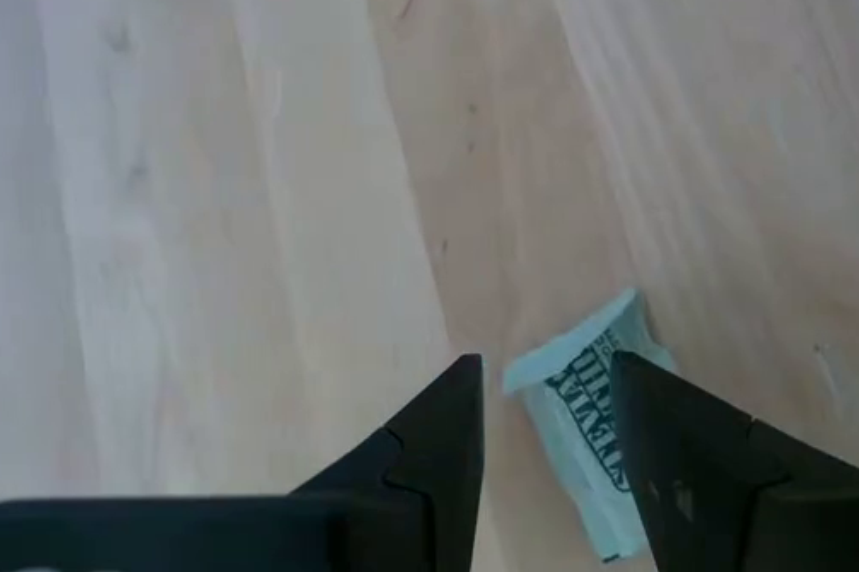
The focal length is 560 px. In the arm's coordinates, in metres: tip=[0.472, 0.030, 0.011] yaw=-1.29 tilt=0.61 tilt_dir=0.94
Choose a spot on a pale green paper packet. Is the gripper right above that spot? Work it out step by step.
Pale green paper packet: at (557, 376)
Going straight down, the gripper lands at: (560, 367)
Error right in the image ≈ -0.001 m
Error up in the image ≈ -0.002 m
Image right, in the arm's axes = (cos(yaw), sin(yaw)) = (cos(-1.29), sin(-1.29)) = (0.277, -0.961)
Image up, in the arm's axes = (-sin(yaw), cos(yaw)) = (0.961, 0.277)
Move = error right * image right + error up * image up = -0.001 * (0.277, -0.961) + (-0.002) * (0.961, 0.277) = (-0.002, 0.000) m
Target = tip + move = (0.472, 0.030) + (-0.002, 0.000) = (0.470, 0.030) m
Distance to move = sqrt((-0.002)^2 + 0.000^2) = 0.002 m
Lined up (within 0.02 m)? 0.002 < 0.02, so yes
